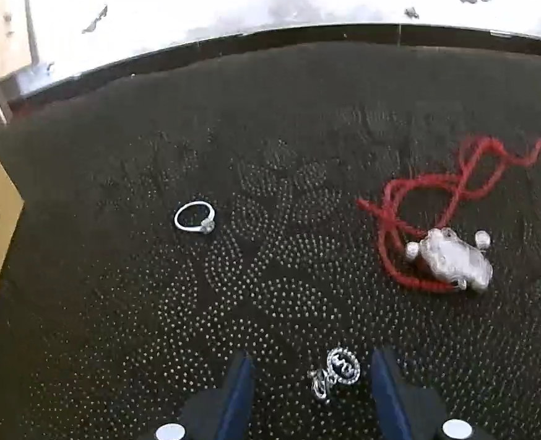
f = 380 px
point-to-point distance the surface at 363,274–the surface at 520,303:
67mm
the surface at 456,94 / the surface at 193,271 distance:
218mm
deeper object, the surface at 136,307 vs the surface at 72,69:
The surface at 72,69
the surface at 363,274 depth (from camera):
146mm
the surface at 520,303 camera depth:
126mm
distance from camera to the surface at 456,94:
242mm
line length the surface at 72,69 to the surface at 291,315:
1594mm
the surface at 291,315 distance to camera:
137mm
